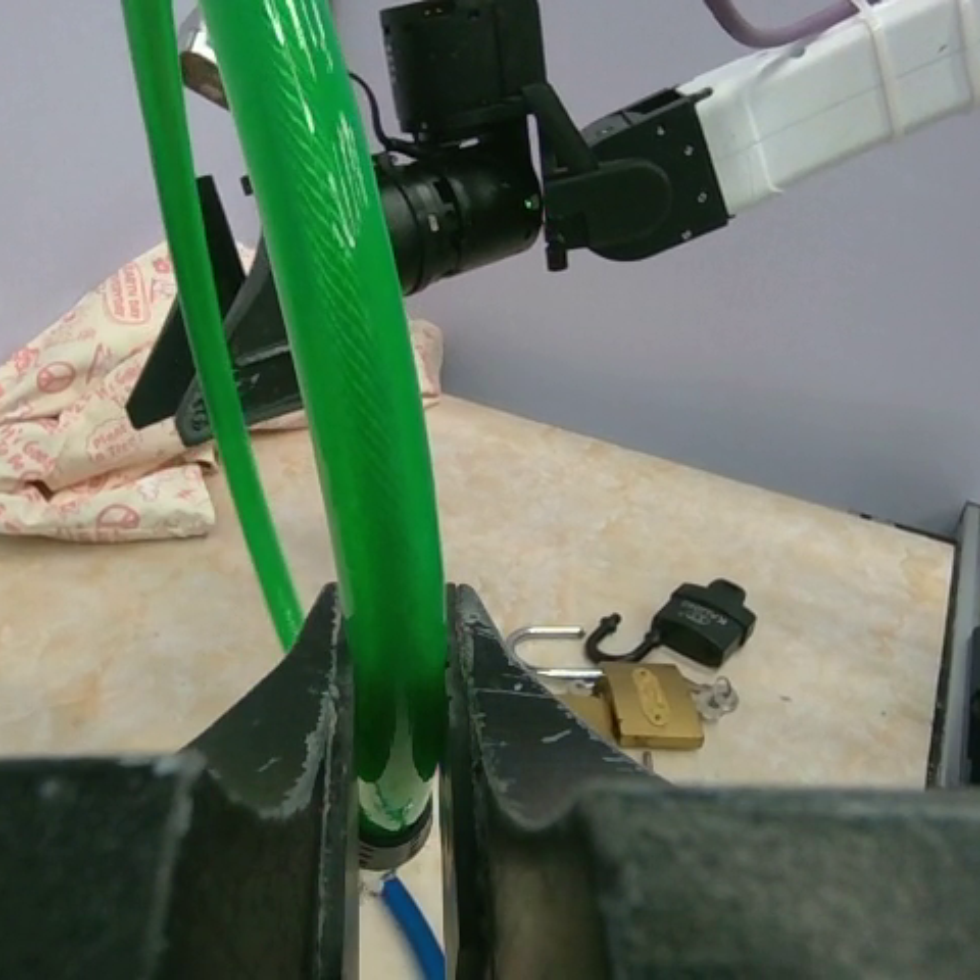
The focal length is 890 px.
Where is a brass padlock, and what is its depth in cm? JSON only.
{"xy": [646, 689], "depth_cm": 54.7}
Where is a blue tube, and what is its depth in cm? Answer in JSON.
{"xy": [417, 929], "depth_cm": 40.6}
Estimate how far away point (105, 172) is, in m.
0.772
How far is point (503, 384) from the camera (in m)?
1.004
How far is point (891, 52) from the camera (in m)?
0.351
